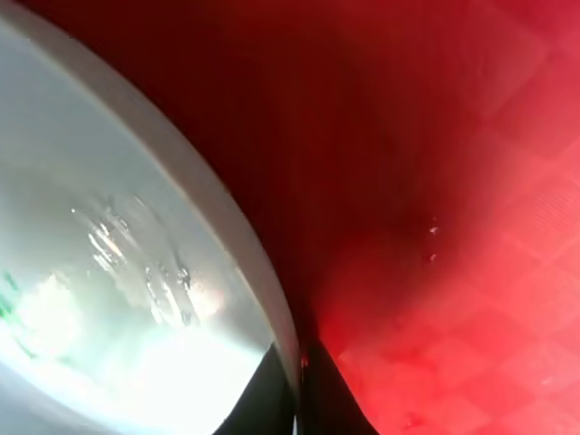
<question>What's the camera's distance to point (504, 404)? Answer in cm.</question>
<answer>9 cm</answer>
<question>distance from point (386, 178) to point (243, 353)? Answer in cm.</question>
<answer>6 cm</answer>
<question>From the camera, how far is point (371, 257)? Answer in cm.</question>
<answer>8 cm</answer>
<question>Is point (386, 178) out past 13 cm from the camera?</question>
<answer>no</answer>
